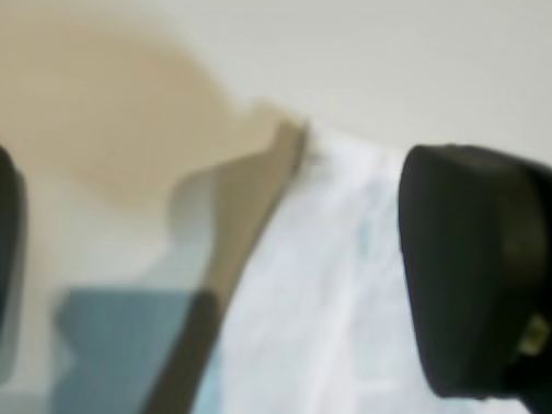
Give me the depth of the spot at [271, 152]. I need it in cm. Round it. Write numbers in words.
fifteen centimetres
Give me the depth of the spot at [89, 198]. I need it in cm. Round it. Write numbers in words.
fourteen centimetres
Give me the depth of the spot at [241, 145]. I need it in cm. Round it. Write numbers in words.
fifteen centimetres
